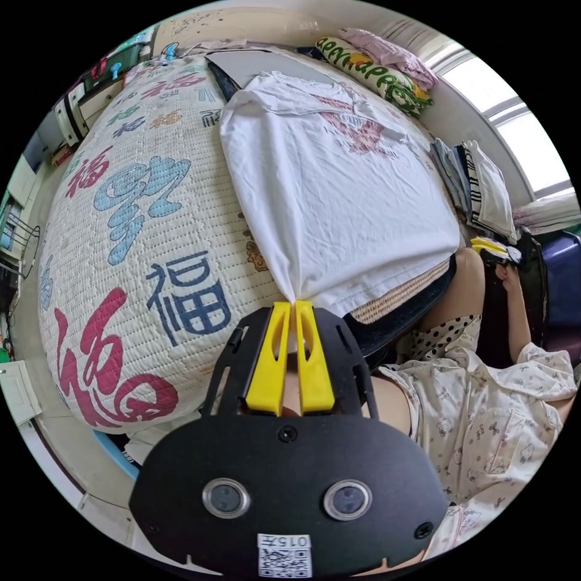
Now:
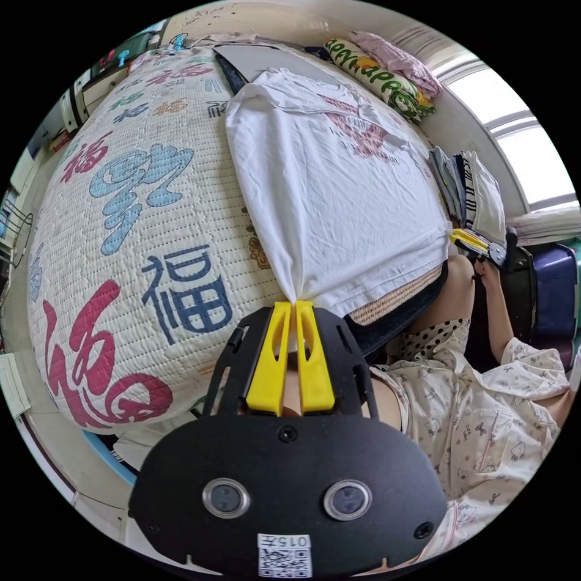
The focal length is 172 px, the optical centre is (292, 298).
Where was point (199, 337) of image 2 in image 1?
[200, 339]
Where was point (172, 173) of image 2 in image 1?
[171, 184]
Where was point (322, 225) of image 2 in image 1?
[319, 225]
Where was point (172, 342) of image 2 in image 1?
[175, 344]
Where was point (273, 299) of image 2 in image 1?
[272, 299]
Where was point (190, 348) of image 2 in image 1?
[192, 350]
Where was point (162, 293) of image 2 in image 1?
[165, 298]
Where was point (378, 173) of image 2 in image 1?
[377, 169]
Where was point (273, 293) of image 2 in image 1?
[271, 294]
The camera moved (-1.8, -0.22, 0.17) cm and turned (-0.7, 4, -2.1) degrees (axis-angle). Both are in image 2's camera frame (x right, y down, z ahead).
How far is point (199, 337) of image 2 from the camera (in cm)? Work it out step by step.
Match in image 1: (200, 339)
Lens distortion: too large to triangulate
Depth ≈ 17.1 cm
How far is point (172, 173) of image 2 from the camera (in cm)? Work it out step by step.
Match in image 1: (171, 184)
Lens distortion: too large to triangulate
Depth ≈ 17.7 cm
